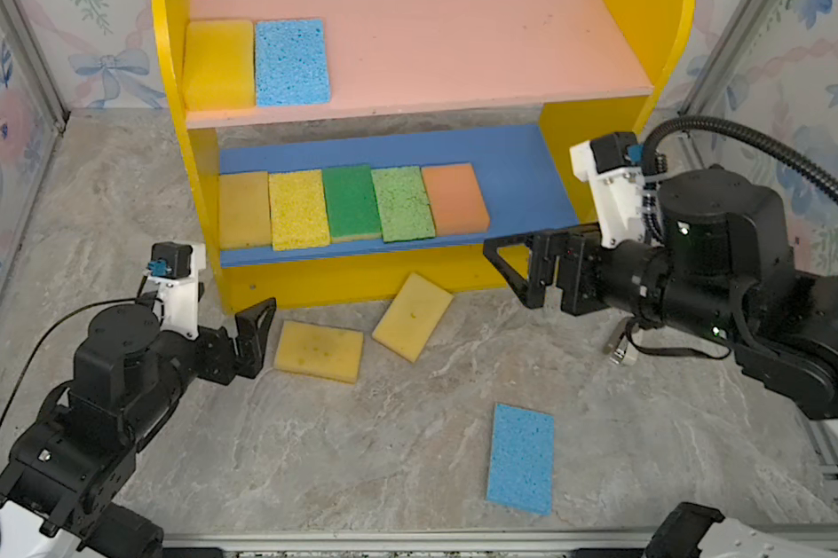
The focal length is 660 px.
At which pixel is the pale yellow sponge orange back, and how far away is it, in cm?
(420, 307), 96.0 cm
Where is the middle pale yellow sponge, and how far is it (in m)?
(242, 198), 0.907 m
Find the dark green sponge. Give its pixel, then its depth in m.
(352, 217), 0.892 m
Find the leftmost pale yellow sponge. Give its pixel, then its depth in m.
(335, 353), 0.917 m
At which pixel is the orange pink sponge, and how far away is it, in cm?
(454, 195), 90.6 cm
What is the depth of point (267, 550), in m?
0.787
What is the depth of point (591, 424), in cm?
87.5
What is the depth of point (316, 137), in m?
1.201
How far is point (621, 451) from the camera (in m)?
0.854
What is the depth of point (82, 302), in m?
0.987
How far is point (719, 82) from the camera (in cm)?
116.0
